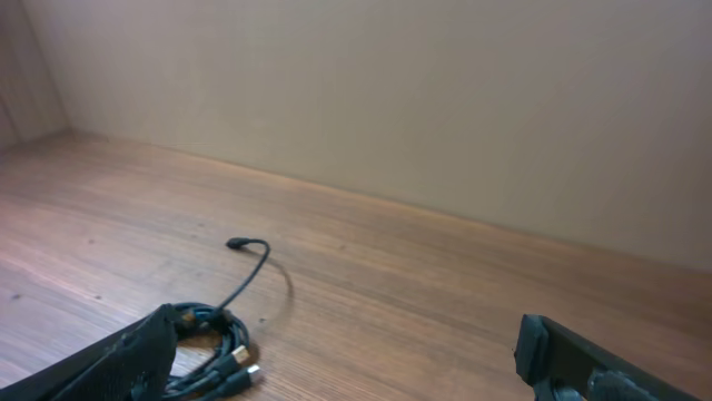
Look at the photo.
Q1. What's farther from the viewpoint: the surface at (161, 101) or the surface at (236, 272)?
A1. The surface at (161, 101)

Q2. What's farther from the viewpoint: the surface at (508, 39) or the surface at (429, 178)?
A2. The surface at (429, 178)

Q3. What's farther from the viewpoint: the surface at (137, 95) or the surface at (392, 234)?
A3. The surface at (137, 95)

